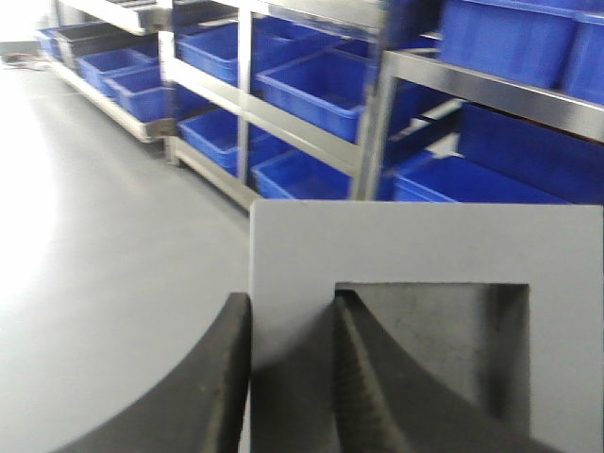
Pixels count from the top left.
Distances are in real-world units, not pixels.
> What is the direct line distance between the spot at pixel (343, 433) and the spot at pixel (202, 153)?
approx. 2.22 meters
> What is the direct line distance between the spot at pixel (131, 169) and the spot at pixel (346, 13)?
approx. 1.54 meters
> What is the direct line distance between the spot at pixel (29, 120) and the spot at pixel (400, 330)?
approx. 3.31 meters
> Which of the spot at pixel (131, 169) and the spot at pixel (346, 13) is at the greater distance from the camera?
the spot at pixel (131, 169)
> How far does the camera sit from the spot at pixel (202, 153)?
approx. 2.26 meters
